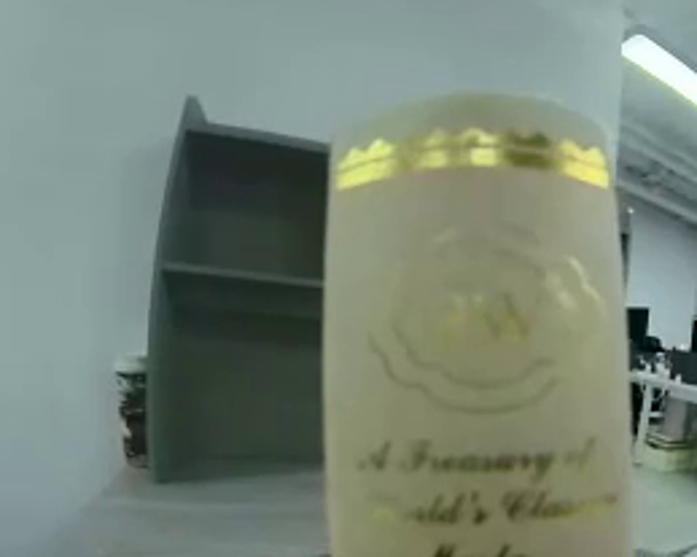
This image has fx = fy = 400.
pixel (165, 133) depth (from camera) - 75 centimetres.
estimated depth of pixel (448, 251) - 6 centimetres.
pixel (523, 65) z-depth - 86 centimetres.
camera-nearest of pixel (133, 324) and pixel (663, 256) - Pixel (133, 324).
